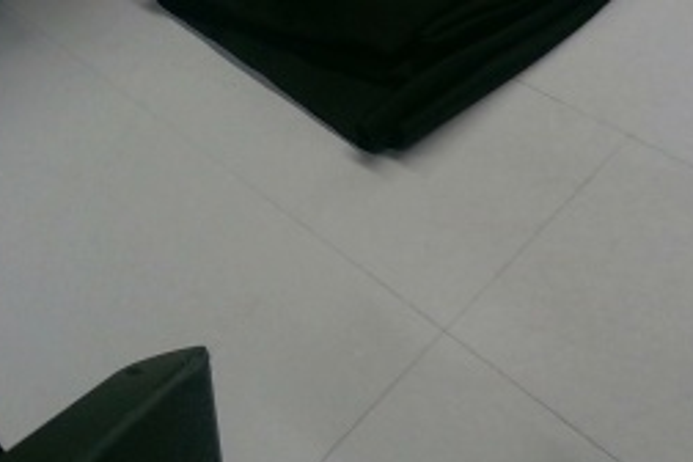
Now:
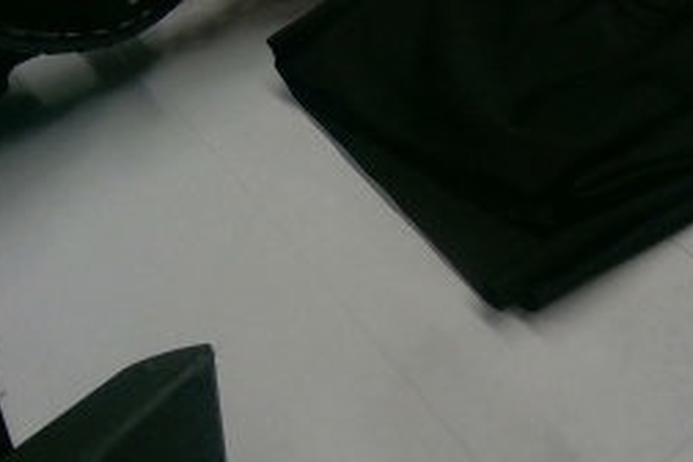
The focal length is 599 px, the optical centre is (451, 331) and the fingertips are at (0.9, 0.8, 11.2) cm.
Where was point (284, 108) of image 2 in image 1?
[153, 17]
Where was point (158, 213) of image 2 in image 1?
[40, 125]
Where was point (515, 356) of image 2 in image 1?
[393, 188]
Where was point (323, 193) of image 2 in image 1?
[202, 86]
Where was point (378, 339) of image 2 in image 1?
[270, 196]
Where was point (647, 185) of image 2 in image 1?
[486, 29]
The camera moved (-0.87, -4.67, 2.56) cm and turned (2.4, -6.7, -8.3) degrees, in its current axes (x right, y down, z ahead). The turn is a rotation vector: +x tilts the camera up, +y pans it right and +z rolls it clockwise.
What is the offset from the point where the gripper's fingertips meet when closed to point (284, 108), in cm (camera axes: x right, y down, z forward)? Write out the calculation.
In image 1: (153, 17)
Lens distortion: small
Corrected for the turn = (153, 17) rotated by (-2.4, 6.7, 8.3) degrees = (283, 29)
Shift in y = 29 - 108 = -79 px
Pixels from centre = 29 - 331 = -302 px
Depth = (focal length * move down - pixels from centre * move ahead) / shift = (599 * (-4.67) - (-302) * 2.56) / (-79) = (-2797.33 - (-773.12)) / (-79) = -2024.21 / (-79) = 25.6 cm
Right of the camera = (x - centre x) * depth / focal length = (284 - 451) * 25.6 / 599 = -7.1 cm
Down from the camera = (y - centre y) * depth / focal length = (108 - 331) * 25.6 / 599 = -9.5 cm
Offset = (right, down, depth) - fingertips = (-7.1, -9.5, 25.6) - (0.9, 0.8, 11.2) = (-8.0, -10.3, 14.4) cm
Between the fingers? no
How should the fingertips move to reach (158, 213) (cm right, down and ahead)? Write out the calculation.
In image 1: (40, 125)
Lens distortion: small
Corrected for the turn = (40, 125) rotated by (-2.4, 6.7, 8.3) degrees = (169, 117)
Shift in y = 117 - 213 = -96 px
Pixels from centre = 117 - 331 = -214 px
Depth = (focal length * move down - pixels from centre * move ahead) / shift = (599 * (-4.67) - (-214) * 2.56) / (-96) = (-2797.33 - (-547.84)) / (-96) = -2249.49 / (-96) = 23.4 cm
Right of the camera = (x - centre x) * depth / focal length = (158 - 451) * 23.4 / 599 = -11.4 cm
Down from the camera = (y - centre y) * depth / focal length = (213 - 331) * 23.4 / 599 = -4.6 cm
Offset = (right, down, depth) - fingertips = (-11.4, -4.6, 23.4) - (0.9, 0.8, 11.2) = (-12.3, -5.4, 12.2) cm
Between the fingers? no
